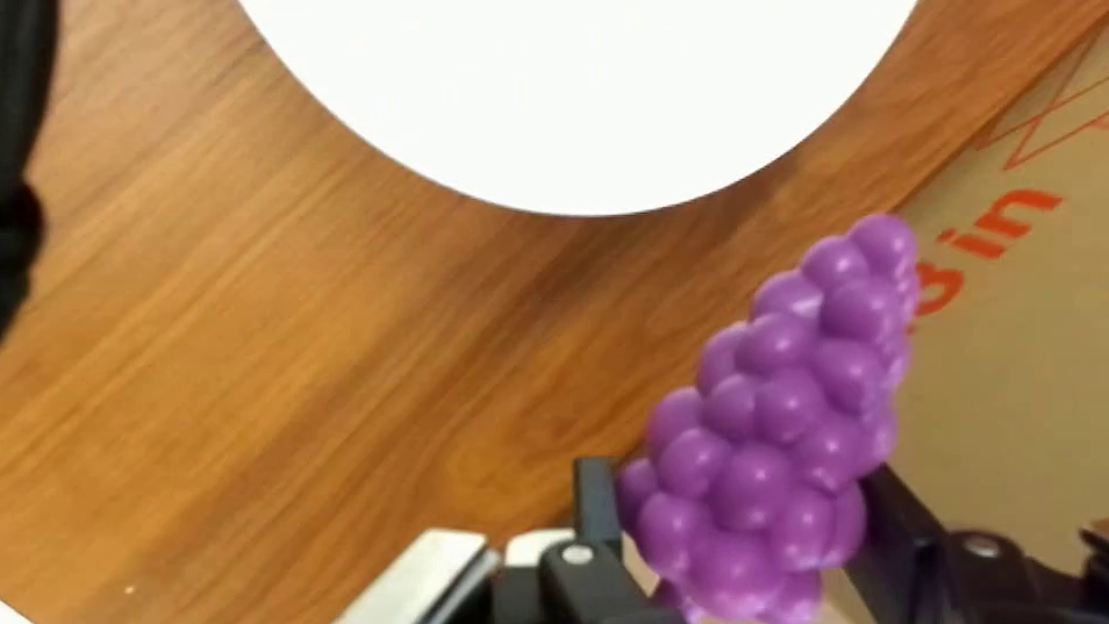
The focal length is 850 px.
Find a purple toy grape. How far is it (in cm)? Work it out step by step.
Location: (766, 438)
Endpoints: (697, 368), (879, 465)
Span in the image = √((879 - 697)² + (465 - 368)²) = 206 px
True span ≈ 3.8 cm
Distance from the camera = focal length · true span / span in the image = 850 · 3.8 / 206 = 15.7 cm
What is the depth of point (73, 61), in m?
0.268
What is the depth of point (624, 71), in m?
0.290
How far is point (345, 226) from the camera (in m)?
0.296
